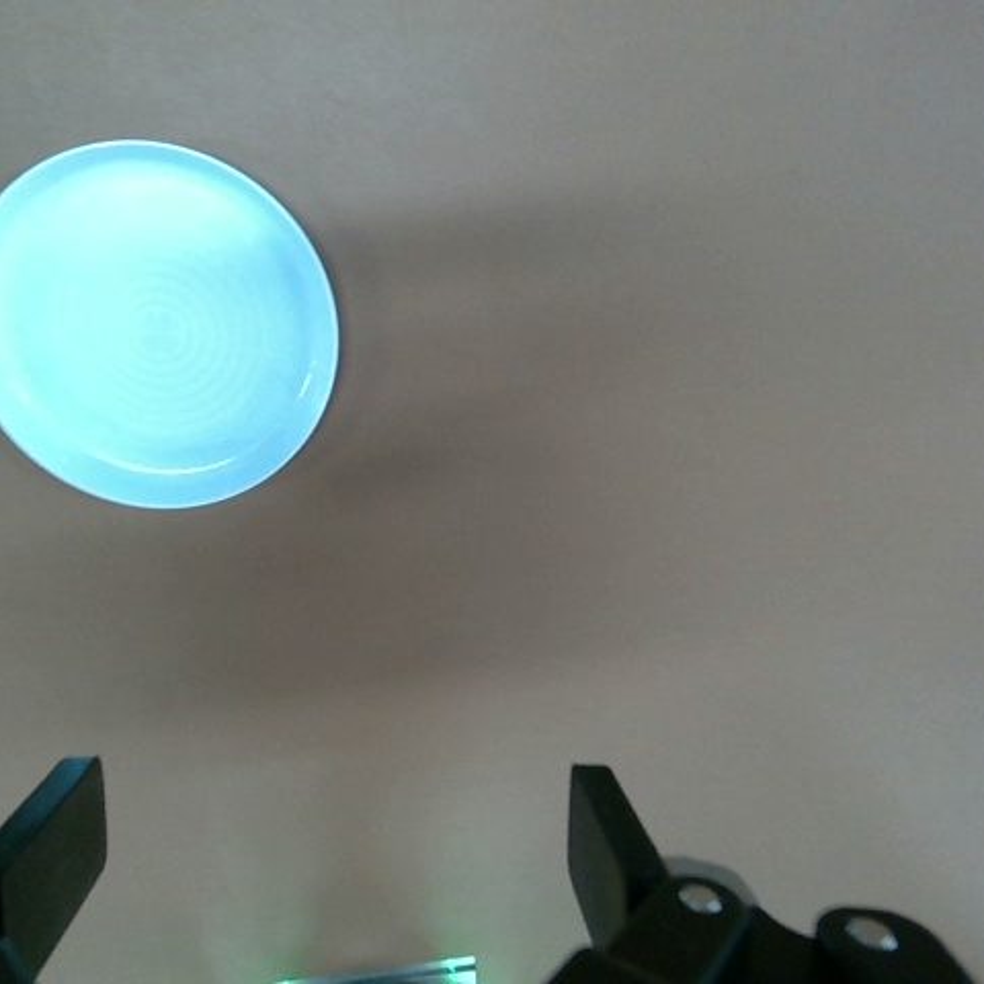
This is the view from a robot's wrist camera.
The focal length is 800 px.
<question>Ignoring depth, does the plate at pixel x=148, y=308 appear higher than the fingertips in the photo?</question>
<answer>Yes.</answer>
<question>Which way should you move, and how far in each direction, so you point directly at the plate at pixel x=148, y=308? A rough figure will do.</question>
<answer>Left: 0.11 m and up: 0.13 m.</answer>
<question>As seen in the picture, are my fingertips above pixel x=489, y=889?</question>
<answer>Yes.</answer>
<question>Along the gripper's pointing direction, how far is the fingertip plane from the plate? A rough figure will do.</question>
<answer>0.26 m.</answer>
